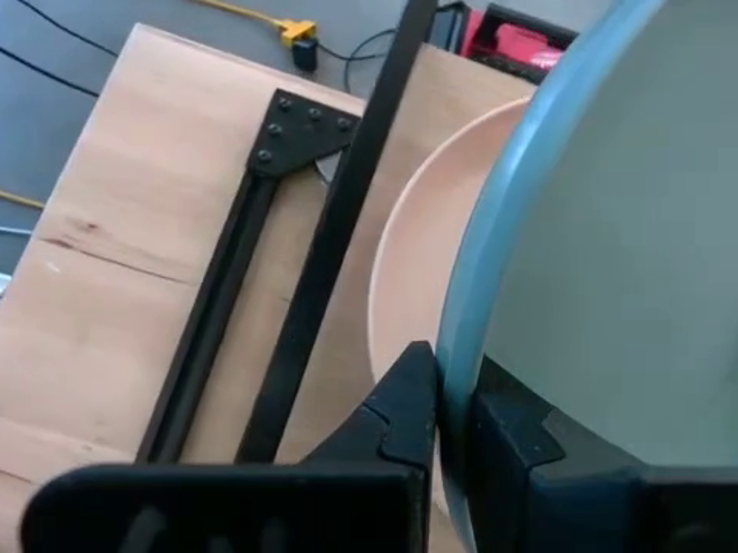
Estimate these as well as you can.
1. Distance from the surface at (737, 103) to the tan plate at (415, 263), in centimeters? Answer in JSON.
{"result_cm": 11.5}
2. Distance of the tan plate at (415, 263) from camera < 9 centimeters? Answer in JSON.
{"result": false}
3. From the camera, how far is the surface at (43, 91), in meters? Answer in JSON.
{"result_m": 1.207}
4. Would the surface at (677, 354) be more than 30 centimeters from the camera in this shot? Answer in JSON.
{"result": false}
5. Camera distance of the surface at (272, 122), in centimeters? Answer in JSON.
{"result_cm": 33.4}
